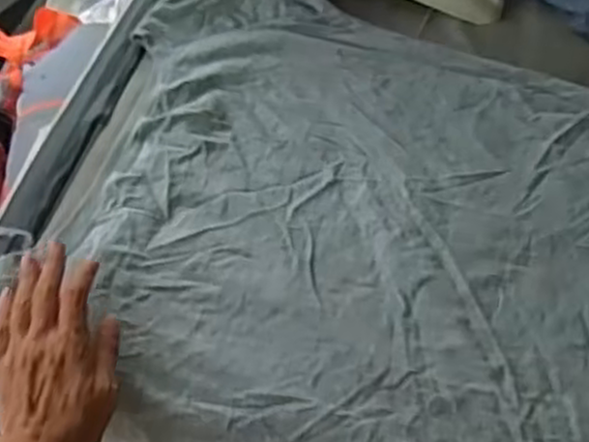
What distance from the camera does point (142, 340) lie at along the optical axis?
0.589 m

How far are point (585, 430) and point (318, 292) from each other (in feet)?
0.702

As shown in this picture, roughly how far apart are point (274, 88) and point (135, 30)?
15.2cm

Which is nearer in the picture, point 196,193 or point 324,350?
point 324,350

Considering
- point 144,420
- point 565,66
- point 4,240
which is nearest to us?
point 144,420

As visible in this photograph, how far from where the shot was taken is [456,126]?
703 millimetres

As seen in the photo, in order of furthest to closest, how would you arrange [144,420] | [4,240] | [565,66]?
[565,66] > [4,240] > [144,420]

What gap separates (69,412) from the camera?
20.65 inches

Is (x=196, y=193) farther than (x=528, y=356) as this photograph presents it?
Yes

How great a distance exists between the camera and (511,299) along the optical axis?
61.0 centimetres

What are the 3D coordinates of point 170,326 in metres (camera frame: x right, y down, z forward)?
(-0.094, 0.079, 0.593)

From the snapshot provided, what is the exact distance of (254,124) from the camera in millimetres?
701

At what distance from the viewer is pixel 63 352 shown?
1.765 ft

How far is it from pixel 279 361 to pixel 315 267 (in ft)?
0.267

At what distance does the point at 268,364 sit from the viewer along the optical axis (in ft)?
1.894

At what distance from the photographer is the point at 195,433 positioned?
22.32 inches

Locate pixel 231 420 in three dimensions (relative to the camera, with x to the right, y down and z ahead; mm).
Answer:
(-45, 142, 565)

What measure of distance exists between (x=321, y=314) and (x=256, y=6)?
335 mm

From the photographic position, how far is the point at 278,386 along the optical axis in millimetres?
568

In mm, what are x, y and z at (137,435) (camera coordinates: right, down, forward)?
(-113, 154, 570)

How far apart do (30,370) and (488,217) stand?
372 millimetres

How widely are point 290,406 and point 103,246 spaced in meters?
0.196
